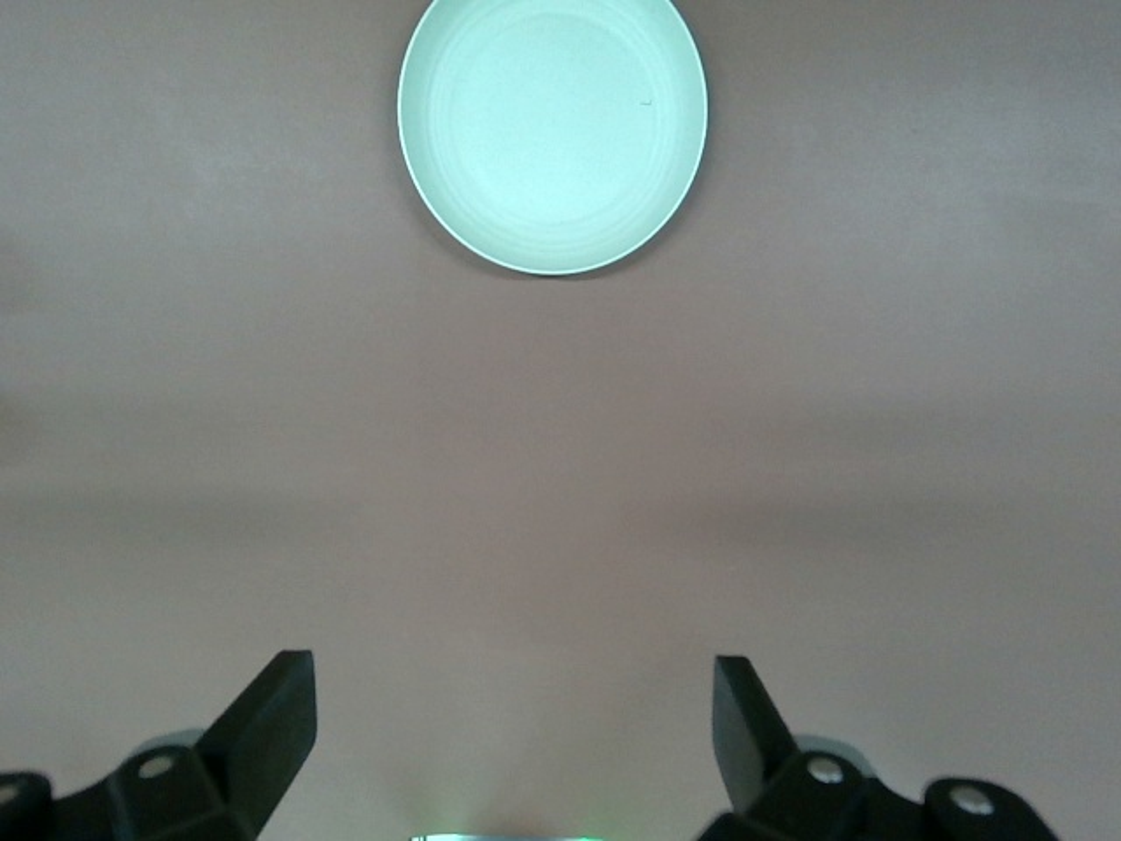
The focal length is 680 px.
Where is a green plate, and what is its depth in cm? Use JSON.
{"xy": [554, 114], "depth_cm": 51.0}
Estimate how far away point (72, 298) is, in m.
0.547
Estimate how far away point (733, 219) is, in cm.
52.0
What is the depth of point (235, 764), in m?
0.114
